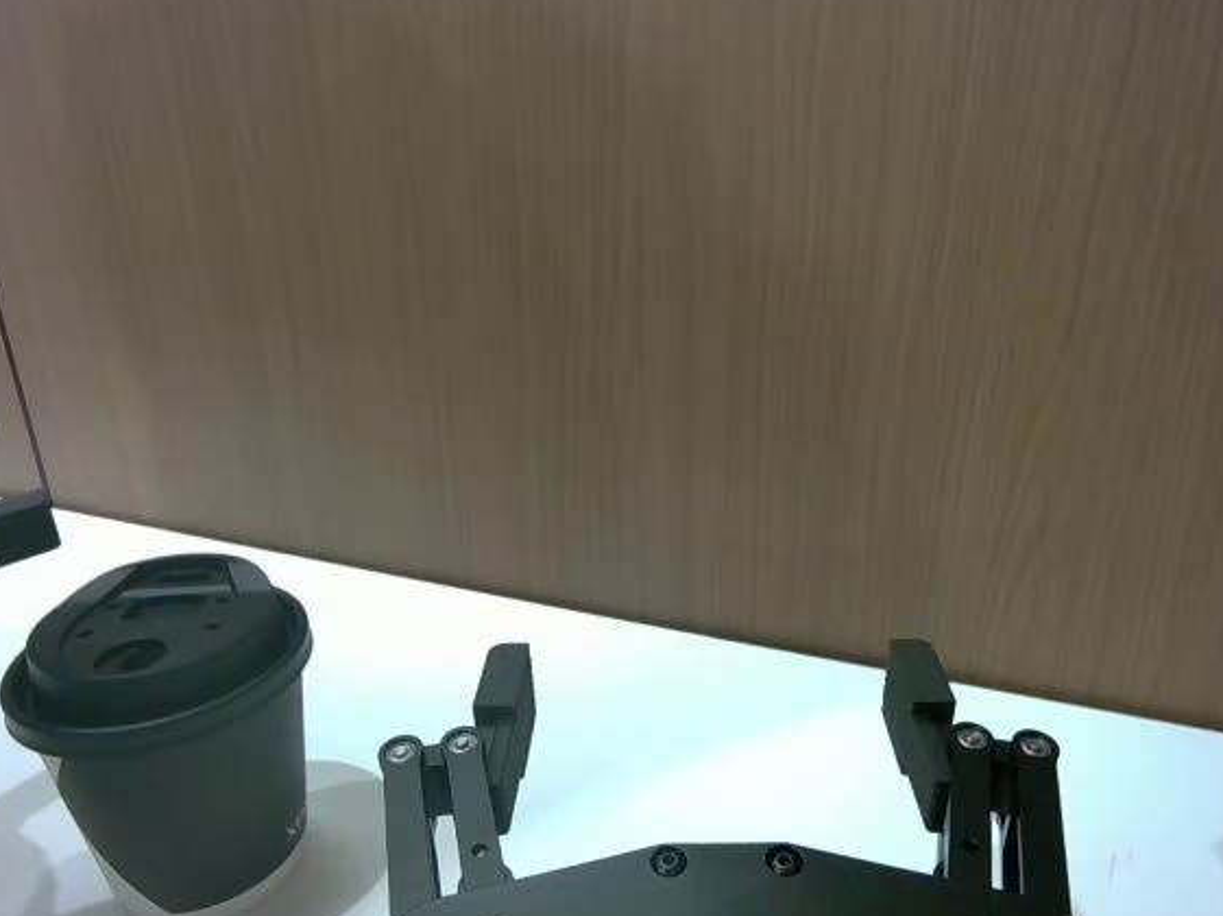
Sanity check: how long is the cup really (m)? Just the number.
0.120
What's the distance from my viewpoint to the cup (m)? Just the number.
0.247
